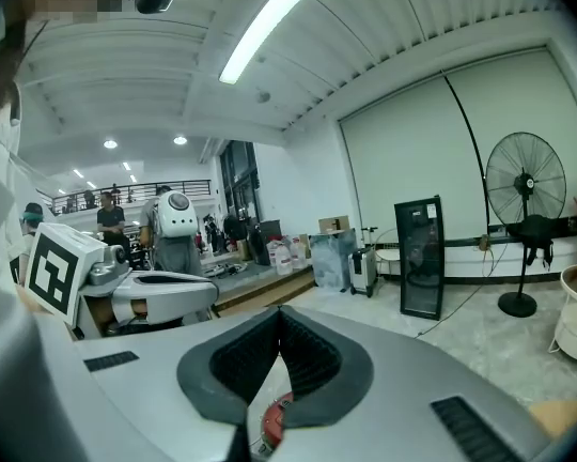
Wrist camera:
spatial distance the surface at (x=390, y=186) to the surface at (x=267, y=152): 2.99 m
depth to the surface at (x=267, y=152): 3.85 m
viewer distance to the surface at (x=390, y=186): 2.12 m
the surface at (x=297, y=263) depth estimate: 2.97 m
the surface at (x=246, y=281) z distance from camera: 2.52 m
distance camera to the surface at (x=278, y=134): 3.11 m
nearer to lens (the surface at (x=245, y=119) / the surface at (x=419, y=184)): the surface at (x=419, y=184)
